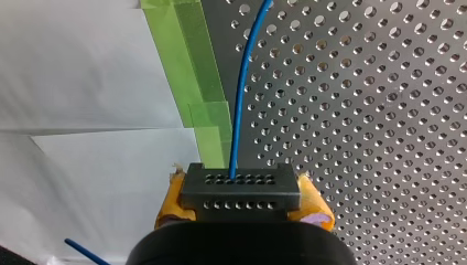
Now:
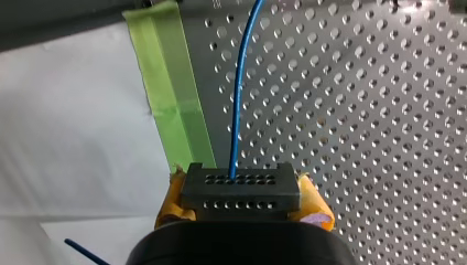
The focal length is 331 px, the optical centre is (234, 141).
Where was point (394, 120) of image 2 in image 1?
[433, 14]
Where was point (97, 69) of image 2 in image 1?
out of view
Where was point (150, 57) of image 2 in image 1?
out of view
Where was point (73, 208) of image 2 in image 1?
[65, 121]
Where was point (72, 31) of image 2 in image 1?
out of view
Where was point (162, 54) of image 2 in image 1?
out of view
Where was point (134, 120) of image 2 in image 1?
[122, 16]
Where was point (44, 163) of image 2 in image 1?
[27, 71]
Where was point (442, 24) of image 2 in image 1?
out of view
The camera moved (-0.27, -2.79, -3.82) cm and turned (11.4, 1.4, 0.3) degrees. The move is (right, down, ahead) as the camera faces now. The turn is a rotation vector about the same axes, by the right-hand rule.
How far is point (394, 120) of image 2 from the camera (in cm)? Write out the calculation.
In image 1: (433, 14)
Lens distortion: small
With the camera's turn undone = (433, 14) rotated by (-11.4, -1.4, -0.3) degrees = (412, 85)
Parallax in y = 85 - 120 = -35 px
Pixels from centre = 85 - 141 = -56 px
Depth = (focal length * move down - pixels from centre * move ahead) / parallax = (331 * (-2.79) - (-56) * (-3.82)) / (-35) = (-923.49 - 213.92) / (-35) = -1137.41 / (-35) = 32.5 cm
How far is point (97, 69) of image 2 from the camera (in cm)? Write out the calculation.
In image 1: out of view, so can't triangulate
Estimated depth ~ 32.6 cm
